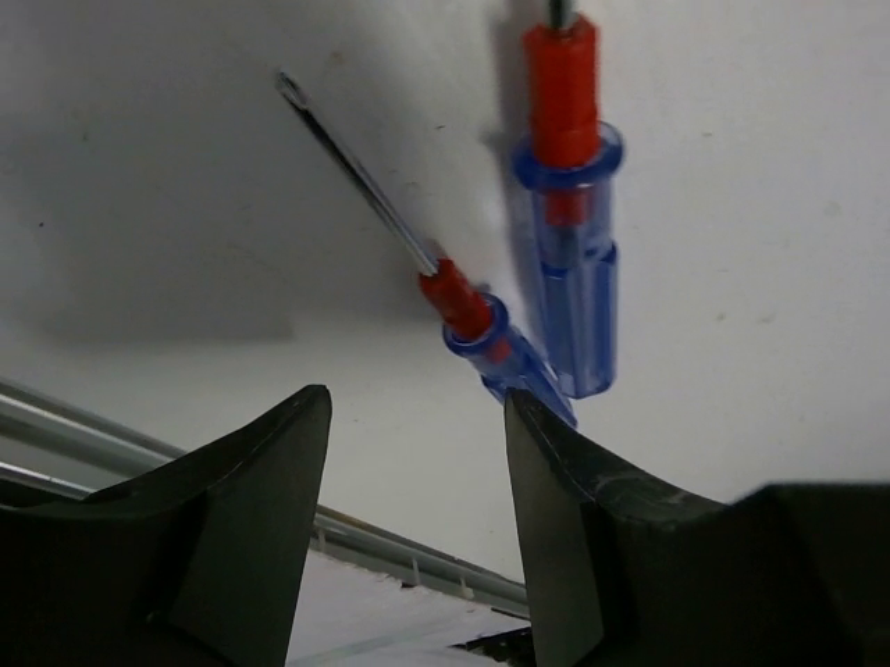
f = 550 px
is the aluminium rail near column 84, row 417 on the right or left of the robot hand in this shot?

left

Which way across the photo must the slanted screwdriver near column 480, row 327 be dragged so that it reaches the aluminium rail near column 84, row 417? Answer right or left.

left

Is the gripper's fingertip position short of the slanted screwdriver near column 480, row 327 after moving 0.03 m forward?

No.

